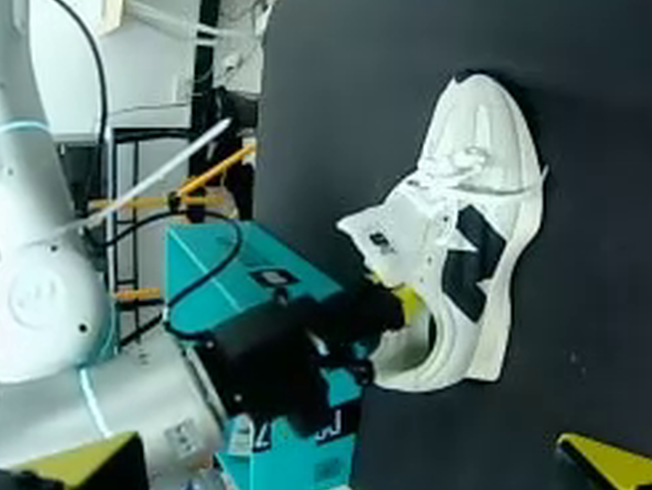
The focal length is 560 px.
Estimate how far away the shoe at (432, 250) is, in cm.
48.9
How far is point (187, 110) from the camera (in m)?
3.312
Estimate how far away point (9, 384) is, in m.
0.348
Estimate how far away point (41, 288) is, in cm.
37.2
